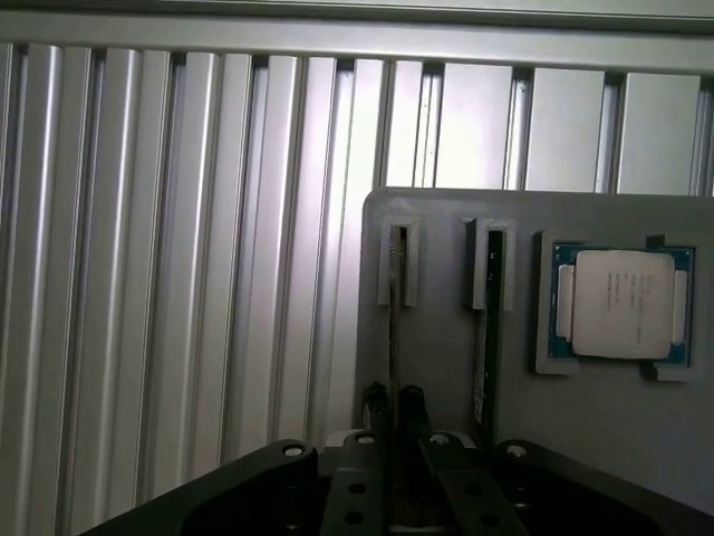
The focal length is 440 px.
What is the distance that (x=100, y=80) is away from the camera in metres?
0.212

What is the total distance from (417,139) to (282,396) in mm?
133

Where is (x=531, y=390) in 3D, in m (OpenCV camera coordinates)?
(0.075, 0.050, 0.187)

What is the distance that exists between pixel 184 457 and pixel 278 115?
0.165m

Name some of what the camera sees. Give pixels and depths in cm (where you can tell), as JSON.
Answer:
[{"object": "slatted bench", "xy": [169, 280], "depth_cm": 20.7}, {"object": "ram", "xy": [395, 324]}, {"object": "grey holder tray", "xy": [446, 370], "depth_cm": 19.0}, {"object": "processor", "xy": [621, 305], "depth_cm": 17.2}]

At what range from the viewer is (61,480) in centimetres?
20.9

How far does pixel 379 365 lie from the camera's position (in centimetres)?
19.5

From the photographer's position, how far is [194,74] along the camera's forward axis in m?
0.205

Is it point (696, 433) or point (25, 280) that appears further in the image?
point (25, 280)

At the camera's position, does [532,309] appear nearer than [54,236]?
Yes

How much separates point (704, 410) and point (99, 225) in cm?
28.1

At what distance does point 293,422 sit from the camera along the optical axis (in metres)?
0.201

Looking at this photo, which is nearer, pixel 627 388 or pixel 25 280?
pixel 627 388

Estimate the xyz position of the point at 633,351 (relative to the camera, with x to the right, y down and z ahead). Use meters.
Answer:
(0.109, 0.031, 0.172)

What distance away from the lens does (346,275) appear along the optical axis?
19.9cm

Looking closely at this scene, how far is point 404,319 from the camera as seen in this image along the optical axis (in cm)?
19.2

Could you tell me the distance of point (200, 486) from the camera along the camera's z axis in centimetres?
8.5

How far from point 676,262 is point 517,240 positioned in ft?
0.201
